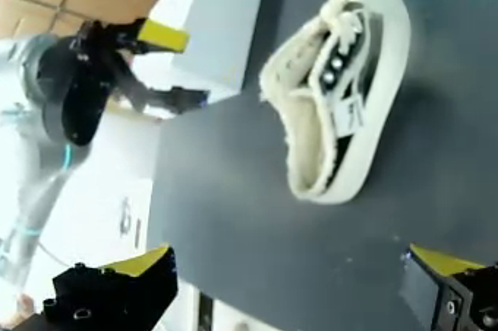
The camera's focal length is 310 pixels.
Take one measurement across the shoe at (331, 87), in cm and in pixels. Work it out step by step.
Real size ≈ 13.1 cm
Endpoints: (266, 64), (388, 108)
Apparent size = √((388 − 266)² + (108 − 64)²) = 130 px
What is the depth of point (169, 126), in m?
0.790
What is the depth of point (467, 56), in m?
0.258
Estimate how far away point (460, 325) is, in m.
0.063
